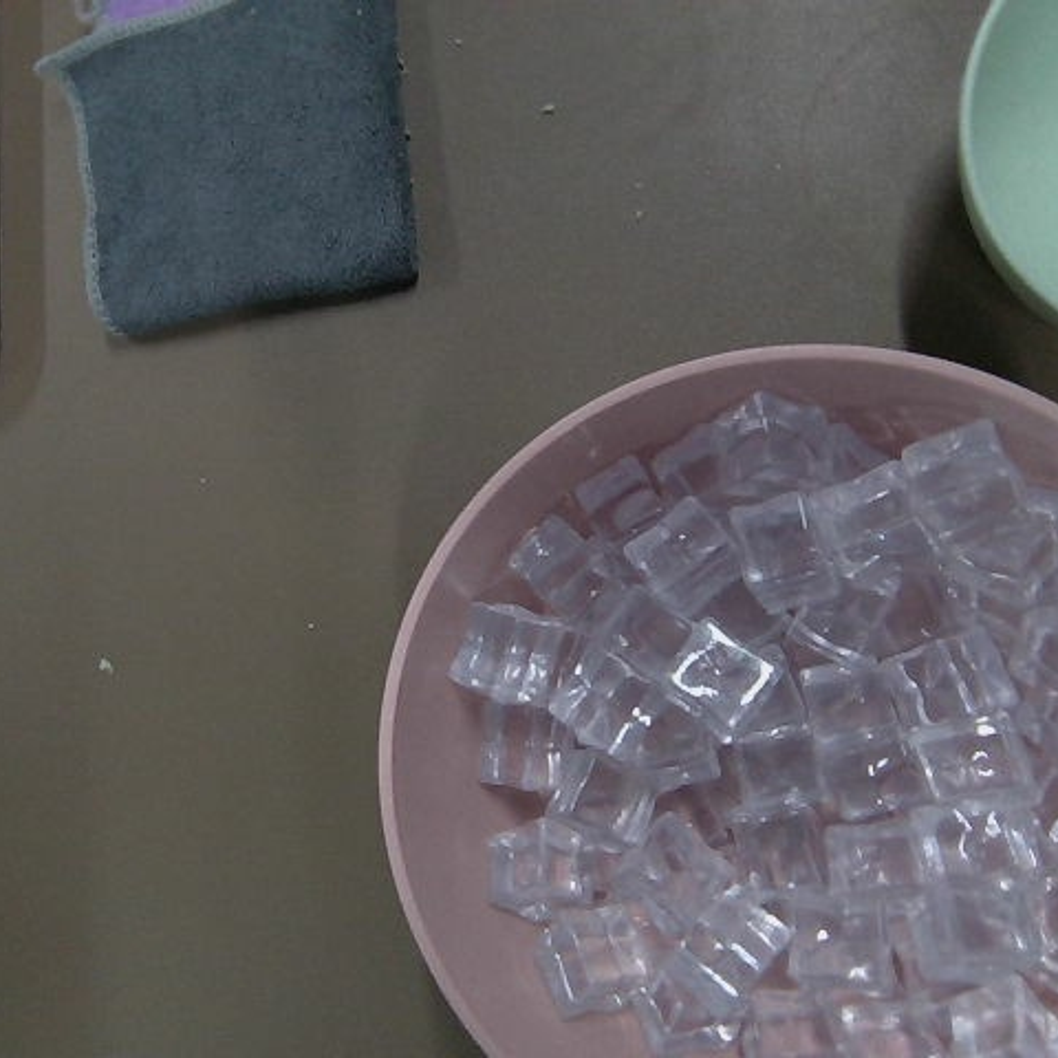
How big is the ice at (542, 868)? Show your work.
Actual size ≈ 2.7 cm
Opposite edges: (542, 818), (542, 920)
Size in the image = 920 − 818 = 102 px
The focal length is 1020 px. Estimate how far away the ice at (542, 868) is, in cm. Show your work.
Depth = focal length × actual size / size in the image = 1020 × 2.7 / 102 = 27.0 cm
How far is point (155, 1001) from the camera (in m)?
0.373
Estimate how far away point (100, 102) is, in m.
0.385
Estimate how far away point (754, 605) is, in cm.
27.1
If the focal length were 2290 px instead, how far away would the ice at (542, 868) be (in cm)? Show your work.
Depth = focal length × actual size / size in the image = 2290 × 2.7 / 102 = 60.6 cm
